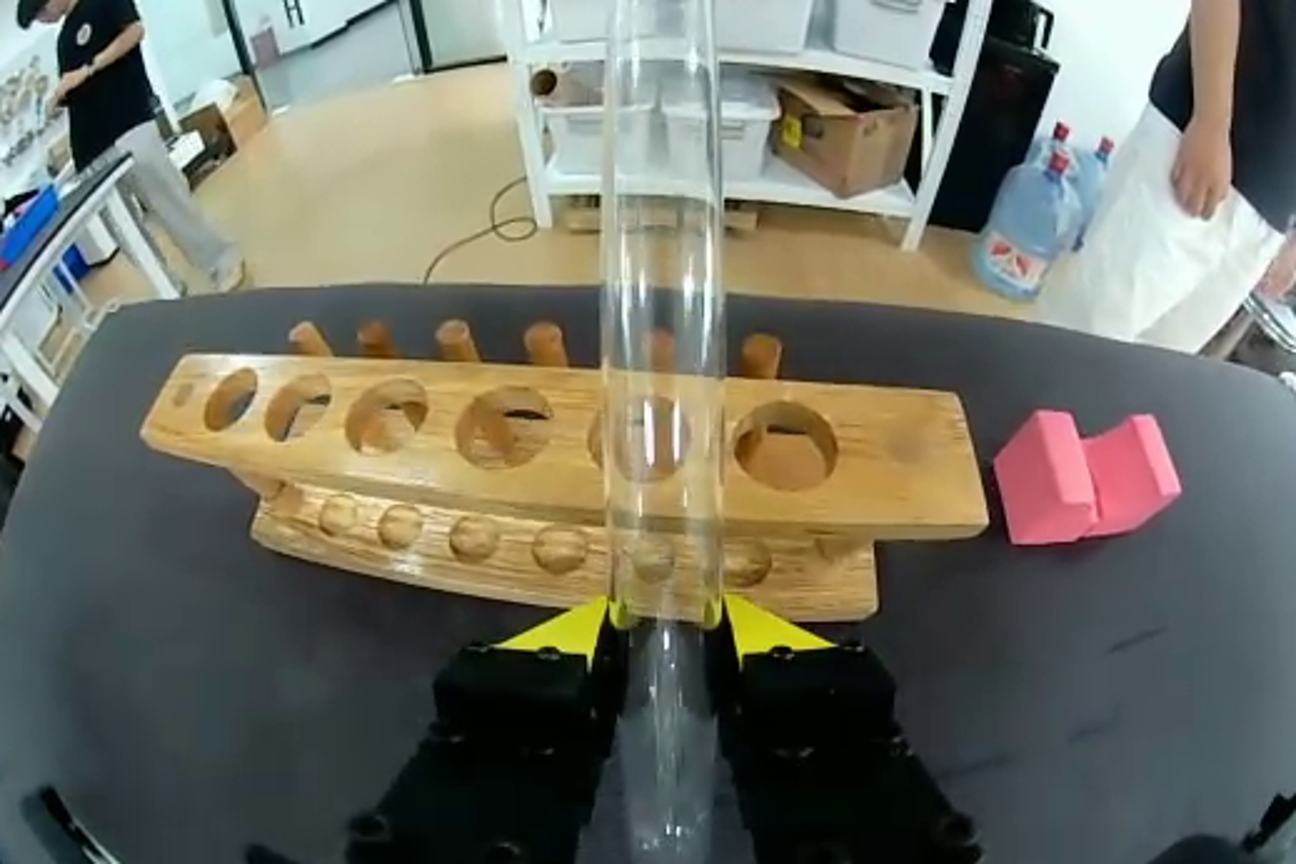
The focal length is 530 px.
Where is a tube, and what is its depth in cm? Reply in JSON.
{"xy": [660, 450], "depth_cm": 9.0}
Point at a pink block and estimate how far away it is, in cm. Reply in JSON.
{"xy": [1045, 478], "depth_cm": 16.4}
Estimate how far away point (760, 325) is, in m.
0.242
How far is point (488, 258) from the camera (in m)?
1.461
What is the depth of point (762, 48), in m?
1.006
